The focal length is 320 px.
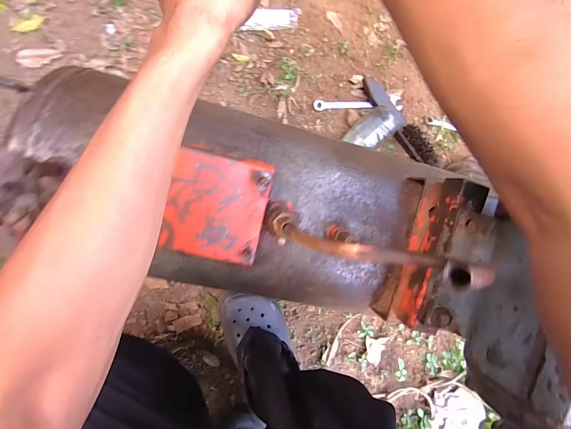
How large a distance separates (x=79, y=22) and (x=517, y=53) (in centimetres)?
66.3

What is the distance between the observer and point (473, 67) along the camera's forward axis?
0.16m

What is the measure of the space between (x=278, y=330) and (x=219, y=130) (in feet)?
1.37

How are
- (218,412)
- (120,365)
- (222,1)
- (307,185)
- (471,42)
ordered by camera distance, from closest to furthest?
(471,42)
(222,1)
(307,185)
(120,365)
(218,412)

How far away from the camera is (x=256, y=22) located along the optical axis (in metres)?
0.60

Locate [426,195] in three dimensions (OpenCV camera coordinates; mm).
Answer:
(160, -21, 363)

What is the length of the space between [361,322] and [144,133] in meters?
0.63

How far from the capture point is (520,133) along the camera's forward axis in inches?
5.87

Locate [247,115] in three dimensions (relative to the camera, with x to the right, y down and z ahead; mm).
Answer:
(-46, -118, 380)

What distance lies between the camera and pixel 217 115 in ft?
1.19

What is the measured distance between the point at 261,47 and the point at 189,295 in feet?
1.65

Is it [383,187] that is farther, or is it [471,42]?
[383,187]

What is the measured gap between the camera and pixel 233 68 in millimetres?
601

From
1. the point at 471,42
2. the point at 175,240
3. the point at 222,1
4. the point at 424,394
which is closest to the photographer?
the point at 471,42

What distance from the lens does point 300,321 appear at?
68.3 centimetres

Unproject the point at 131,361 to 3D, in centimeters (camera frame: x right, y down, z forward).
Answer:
(-21.1, 20.1, 43.6)

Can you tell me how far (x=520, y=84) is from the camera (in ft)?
0.48

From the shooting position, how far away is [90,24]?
553 millimetres

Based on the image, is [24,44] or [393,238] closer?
[393,238]

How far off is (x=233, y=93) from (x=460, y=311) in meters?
0.52

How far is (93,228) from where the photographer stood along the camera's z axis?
0.18 m

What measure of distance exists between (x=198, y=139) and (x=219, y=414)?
592mm

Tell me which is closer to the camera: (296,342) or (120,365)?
(120,365)
